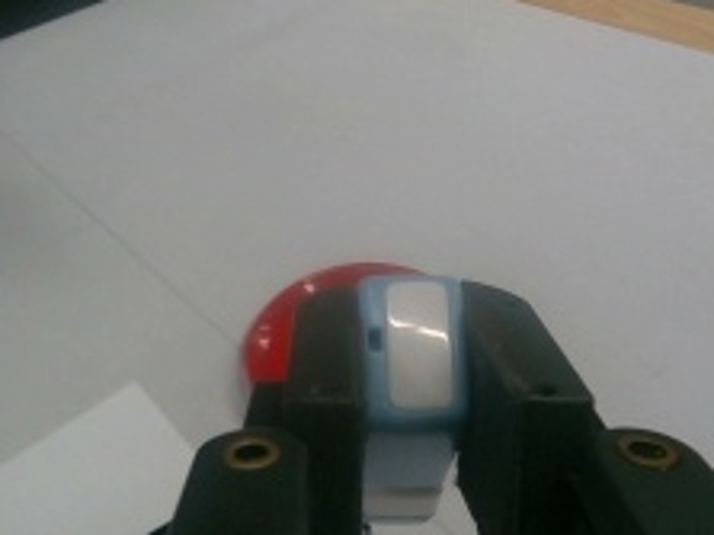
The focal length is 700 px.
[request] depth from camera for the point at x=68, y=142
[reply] Roughly 36.8 centimetres.
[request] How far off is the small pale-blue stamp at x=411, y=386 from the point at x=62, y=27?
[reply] Roughly 48.1 centimetres.
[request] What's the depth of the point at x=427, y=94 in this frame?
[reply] Roughly 37.1 centimetres.
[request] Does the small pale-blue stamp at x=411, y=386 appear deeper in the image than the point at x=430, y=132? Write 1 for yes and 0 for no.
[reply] 0
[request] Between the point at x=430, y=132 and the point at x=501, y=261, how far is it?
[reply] Roughly 9.8 centimetres.
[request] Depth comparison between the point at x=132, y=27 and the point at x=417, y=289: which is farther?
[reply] The point at x=132, y=27.
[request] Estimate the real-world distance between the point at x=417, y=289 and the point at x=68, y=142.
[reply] Roughly 32.3 centimetres.
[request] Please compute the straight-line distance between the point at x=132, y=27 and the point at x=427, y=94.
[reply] Roughly 22.4 centimetres.
